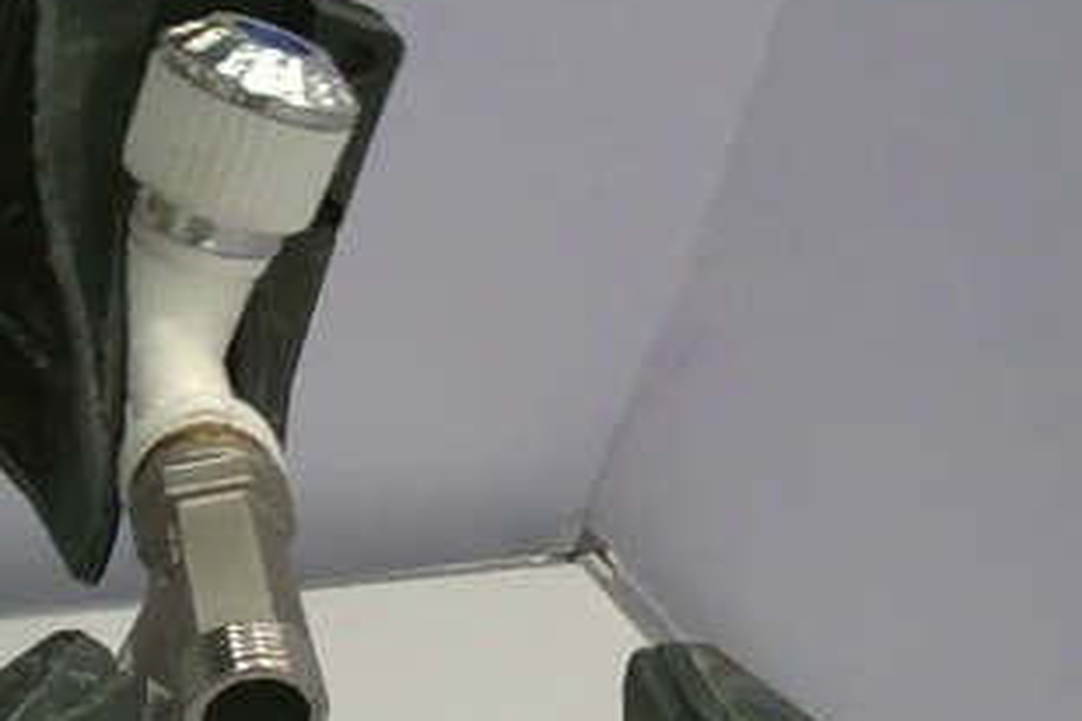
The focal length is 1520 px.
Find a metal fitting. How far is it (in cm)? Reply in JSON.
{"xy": [225, 663], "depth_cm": 19.7}
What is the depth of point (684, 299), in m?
1.04
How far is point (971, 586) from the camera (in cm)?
85.3
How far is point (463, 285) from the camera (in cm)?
95.9
